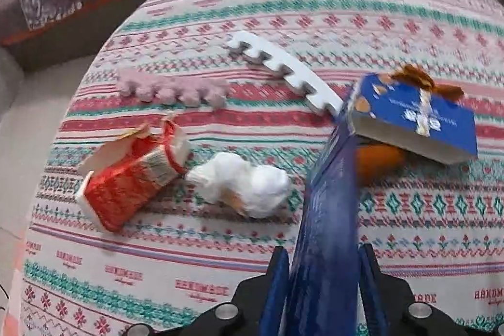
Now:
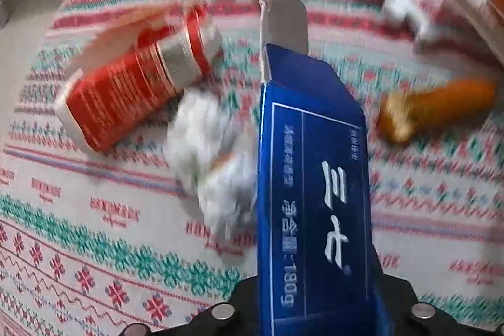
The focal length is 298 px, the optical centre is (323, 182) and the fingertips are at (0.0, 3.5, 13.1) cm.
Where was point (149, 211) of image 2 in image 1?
[150, 273]
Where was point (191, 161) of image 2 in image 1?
[178, 236]
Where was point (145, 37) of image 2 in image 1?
[136, 146]
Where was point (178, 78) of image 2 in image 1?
[161, 179]
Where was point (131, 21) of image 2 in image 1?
[125, 135]
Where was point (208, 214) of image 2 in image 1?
[193, 273]
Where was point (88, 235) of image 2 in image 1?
[105, 292]
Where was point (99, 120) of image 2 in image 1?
[109, 208]
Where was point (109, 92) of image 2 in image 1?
[114, 188]
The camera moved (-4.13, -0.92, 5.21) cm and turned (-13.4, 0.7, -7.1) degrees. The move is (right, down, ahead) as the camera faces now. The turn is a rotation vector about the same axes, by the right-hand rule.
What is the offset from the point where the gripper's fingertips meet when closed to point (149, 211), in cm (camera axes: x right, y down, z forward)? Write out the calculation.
Match in image 1: (150, 273)
Lens distortion: too large to triangulate
Depth by eye ≈ 14.2 cm
Right of the camera ≈ -9.5 cm
Down from the camera ≈ 1.6 cm
Offset = (right, down, depth) − fingertips = (-9.5, 1.6, 14.2) − (0.0, 3.5, 13.1) = (-9.5, -1.9, 1.1) cm
Between the fingers? no
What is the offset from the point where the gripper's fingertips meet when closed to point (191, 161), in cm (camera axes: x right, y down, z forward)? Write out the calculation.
Match in image 1: (178, 236)
Lens distortion: too large to triangulate
Depth by eye ≈ 11.3 cm
Right of the camera ≈ -5.4 cm
Down from the camera ≈ -0.9 cm
Offset = (right, down, depth) − fingertips = (-5.4, -0.9, 11.3) − (0.0, 3.5, 13.1) = (-5.4, -4.4, -1.8) cm
Between the fingers? no
